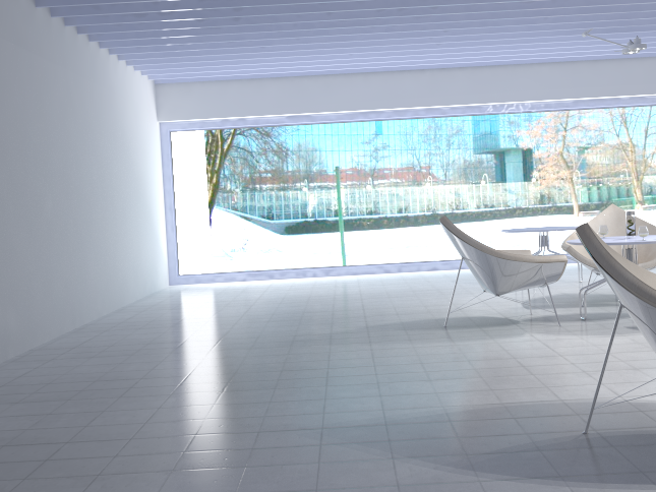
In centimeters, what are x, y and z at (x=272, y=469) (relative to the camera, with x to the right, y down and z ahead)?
(-19, 75, 303)

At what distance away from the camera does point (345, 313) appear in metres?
7.24

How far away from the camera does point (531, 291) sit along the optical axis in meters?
8.12

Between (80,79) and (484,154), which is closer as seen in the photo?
(80,79)

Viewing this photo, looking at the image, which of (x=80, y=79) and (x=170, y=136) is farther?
(x=170, y=136)

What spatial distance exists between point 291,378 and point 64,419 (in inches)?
45.6

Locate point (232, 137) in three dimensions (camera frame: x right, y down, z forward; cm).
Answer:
(-134, -152, 1268)

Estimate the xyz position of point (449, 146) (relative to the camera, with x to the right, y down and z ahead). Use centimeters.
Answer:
(170, -140, 1264)

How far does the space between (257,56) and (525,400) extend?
6.40m

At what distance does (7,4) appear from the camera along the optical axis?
6.11m

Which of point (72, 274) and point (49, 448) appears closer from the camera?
point (49, 448)

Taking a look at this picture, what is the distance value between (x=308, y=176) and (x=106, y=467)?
31.8 feet

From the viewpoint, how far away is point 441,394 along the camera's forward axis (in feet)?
13.2

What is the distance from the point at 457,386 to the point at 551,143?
9056 millimetres

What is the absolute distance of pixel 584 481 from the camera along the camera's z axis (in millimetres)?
2709

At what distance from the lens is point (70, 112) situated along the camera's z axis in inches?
292

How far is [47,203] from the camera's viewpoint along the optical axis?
672cm

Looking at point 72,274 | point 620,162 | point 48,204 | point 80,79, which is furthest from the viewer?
point 620,162

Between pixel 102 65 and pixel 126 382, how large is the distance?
15.0ft

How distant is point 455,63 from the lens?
10.8 m

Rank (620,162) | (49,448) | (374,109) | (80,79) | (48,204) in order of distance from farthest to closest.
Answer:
(620,162) → (374,109) → (80,79) → (48,204) → (49,448)

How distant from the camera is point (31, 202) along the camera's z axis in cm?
637

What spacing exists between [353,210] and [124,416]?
8.91 meters
